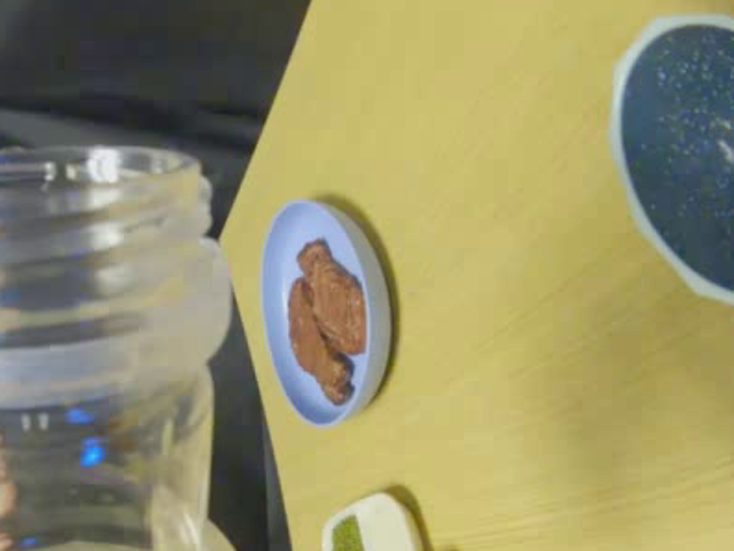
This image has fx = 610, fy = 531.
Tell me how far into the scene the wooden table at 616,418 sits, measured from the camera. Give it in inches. 10.6
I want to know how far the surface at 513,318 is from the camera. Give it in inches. 13.3
